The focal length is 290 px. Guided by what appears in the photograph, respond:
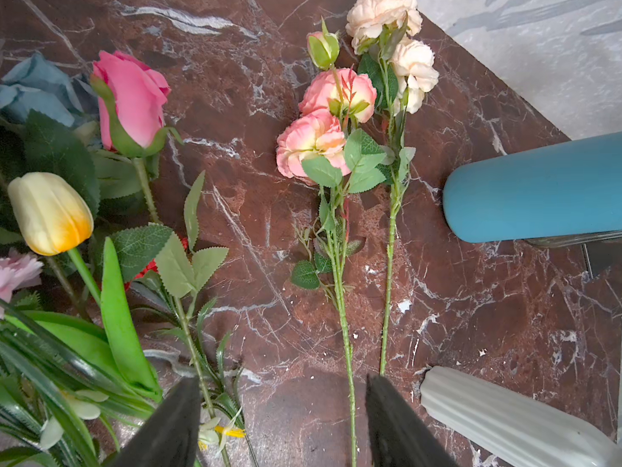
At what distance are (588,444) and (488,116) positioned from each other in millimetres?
397

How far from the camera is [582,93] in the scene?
20.27 inches

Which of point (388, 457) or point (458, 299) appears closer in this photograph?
point (388, 457)

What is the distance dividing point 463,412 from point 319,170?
0.28 m

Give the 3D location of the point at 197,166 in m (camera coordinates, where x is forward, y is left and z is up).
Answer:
(0.257, 0.107, 0.059)

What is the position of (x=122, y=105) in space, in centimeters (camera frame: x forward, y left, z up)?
(16.4, 11.7, 7.4)

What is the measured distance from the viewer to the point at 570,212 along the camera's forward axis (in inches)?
11.71

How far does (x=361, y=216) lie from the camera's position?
13.55 inches

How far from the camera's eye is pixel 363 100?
28.1cm

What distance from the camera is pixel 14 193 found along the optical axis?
137 mm

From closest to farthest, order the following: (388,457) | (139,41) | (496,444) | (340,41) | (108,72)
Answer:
(388,457) < (108,72) < (139,41) < (496,444) < (340,41)

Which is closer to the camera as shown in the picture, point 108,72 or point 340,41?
point 108,72

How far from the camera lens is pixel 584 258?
58.1 centimetres

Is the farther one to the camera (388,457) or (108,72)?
(108,72)

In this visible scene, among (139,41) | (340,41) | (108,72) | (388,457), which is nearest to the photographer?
(388,457)

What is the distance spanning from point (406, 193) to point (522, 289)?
0.870 ft

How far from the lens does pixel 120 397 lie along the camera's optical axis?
0.521 ft

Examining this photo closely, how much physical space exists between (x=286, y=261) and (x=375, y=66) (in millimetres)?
239

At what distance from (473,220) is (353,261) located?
0.16 meters

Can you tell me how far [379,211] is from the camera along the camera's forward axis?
0.36 metres

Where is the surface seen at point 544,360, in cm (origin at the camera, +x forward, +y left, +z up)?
(50.2, -37.4, -19.1)

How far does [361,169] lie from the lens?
27.8 centimetres

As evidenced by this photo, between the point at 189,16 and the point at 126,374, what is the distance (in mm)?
294
